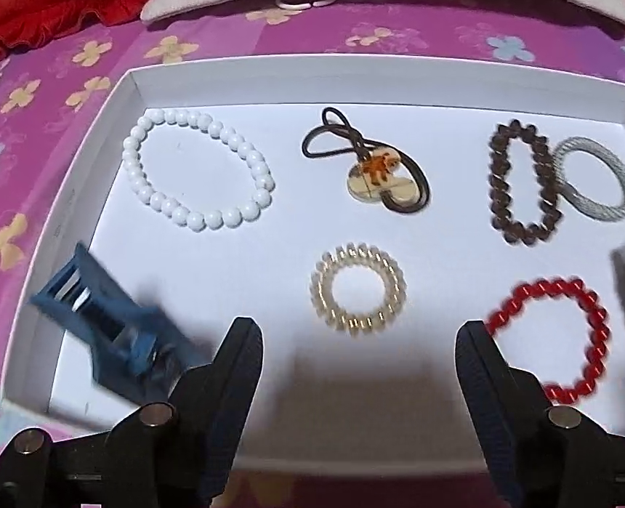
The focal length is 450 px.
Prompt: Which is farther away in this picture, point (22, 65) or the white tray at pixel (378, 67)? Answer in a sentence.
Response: Of point (22, 65) and the white tray at pixel (378, 67), the one sitting further away is point (22, 65).

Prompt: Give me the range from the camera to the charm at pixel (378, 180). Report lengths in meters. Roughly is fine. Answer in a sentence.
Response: The range from the camera to the charm at pixel (378, 180) is 0.22 m.

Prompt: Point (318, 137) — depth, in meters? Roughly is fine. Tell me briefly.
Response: The distance from the camera to point (318, 137) is 0.25 m.

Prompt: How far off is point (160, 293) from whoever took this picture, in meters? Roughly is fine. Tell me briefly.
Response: Along the camera's viewing axis, point (160, 293) is 0.21 m out.

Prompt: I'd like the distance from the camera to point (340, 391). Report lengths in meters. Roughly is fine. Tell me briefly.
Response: The distance from the camera to point (340, 391) is 0.18 m.

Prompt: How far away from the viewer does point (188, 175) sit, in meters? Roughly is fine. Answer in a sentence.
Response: From where the picture was taken, point (188, 175) is about 0.24 m away.

